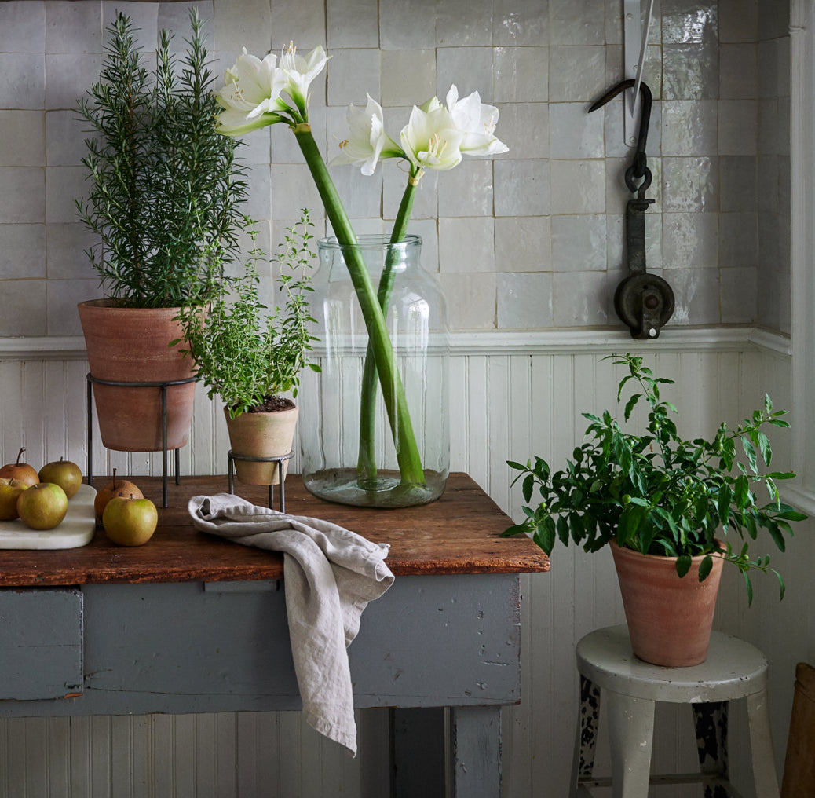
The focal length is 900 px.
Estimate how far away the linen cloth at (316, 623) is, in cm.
127.6
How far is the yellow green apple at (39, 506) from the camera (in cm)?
139.8
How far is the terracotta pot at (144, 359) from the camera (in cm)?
161.2
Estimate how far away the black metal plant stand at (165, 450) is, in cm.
160.3
